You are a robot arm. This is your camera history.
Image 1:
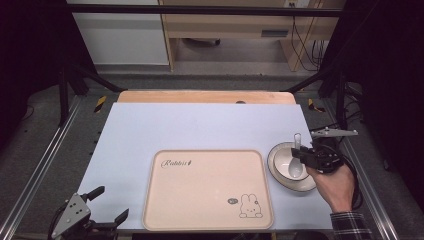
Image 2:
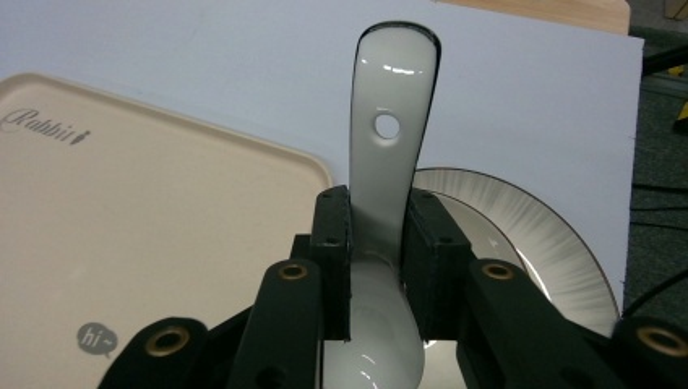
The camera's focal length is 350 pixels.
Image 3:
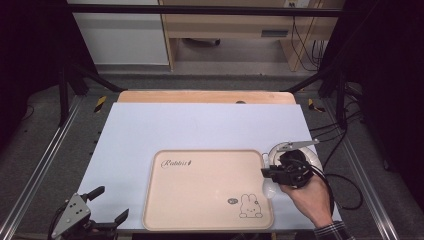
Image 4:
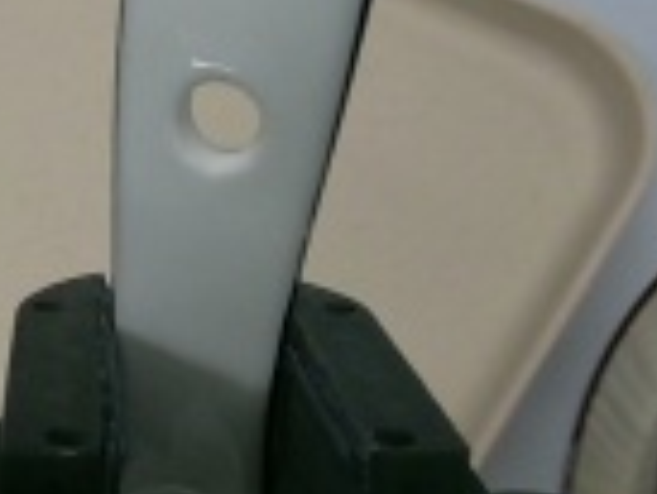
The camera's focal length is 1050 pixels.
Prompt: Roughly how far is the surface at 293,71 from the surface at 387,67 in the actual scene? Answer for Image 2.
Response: 28.5 centimeters

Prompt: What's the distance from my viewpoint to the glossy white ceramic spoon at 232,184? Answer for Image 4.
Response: 9.0 centimeters

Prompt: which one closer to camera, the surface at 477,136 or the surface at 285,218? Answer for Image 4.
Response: The surface at 285,218

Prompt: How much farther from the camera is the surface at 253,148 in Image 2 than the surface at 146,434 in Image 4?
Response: 19.9 centimeters

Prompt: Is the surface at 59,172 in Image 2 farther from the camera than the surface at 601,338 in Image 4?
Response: Yes

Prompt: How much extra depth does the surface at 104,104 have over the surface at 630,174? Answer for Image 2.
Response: 7.8 centimeters

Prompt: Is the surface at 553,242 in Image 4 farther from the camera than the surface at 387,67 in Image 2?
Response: Yes

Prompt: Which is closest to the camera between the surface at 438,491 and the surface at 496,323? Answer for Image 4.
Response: The surface at 438,491

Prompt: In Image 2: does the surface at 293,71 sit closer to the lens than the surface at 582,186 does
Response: No

